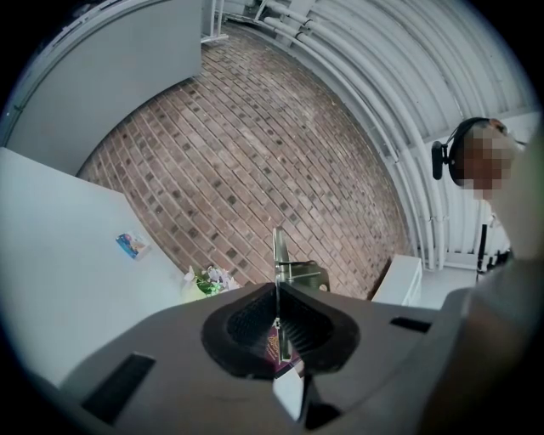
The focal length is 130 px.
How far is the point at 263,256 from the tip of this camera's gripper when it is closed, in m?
0.540

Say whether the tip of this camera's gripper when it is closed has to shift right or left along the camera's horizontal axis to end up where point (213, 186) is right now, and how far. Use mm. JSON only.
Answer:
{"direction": "left", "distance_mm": 288}

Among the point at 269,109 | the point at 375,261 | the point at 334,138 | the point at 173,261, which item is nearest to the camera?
the point at 173,261

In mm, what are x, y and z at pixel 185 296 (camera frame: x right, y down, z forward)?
(-317, 287, 368)

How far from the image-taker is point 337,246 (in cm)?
77.2

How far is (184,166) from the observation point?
0.520m

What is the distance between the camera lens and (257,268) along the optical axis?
2.025 feet

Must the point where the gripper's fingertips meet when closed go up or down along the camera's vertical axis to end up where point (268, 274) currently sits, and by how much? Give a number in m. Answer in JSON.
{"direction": "down", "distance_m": 0.243}

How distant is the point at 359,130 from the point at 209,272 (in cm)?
153.6

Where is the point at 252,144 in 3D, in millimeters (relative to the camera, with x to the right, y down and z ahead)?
(-112, -394, 621)

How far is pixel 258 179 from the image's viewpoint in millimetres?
628

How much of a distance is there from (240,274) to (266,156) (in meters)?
0.622

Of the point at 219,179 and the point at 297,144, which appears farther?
the point at 297,144

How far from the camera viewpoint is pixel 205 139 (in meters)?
0.548

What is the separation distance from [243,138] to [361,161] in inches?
36.89

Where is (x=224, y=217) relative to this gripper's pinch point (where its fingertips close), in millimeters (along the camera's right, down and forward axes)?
(-234, -54, 466)

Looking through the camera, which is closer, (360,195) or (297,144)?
(297,144)

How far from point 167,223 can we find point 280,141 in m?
0.726

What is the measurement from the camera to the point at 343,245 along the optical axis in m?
0.790

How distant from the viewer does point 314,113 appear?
76.3cm

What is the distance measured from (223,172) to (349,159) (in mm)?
895

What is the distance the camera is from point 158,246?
46.2 centimetres

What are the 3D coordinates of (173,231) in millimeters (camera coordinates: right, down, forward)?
(-456, 62, 502)

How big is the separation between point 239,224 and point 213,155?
1.212 feet

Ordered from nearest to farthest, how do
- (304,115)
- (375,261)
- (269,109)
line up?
(269,109)
(304,115)
(375,261)

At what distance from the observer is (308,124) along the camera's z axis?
29.02 inches
